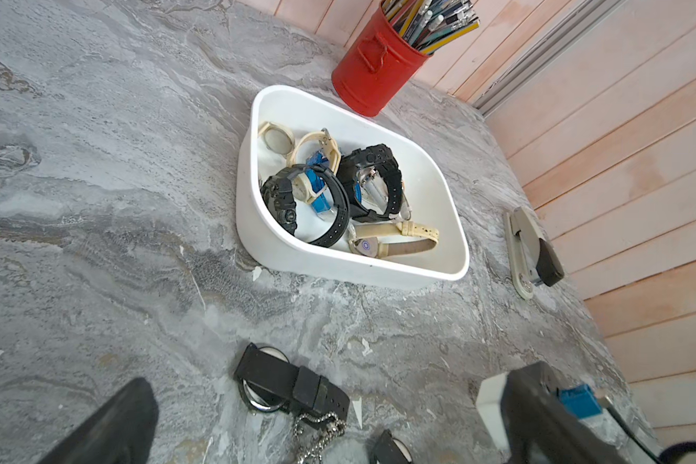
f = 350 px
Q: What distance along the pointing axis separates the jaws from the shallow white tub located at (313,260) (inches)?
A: 6.1 inches
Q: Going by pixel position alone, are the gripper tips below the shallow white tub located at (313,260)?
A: yes
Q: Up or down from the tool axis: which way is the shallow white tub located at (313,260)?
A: down
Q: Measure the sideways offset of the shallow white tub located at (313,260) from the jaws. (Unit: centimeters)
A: 1.2 centimeters to the left
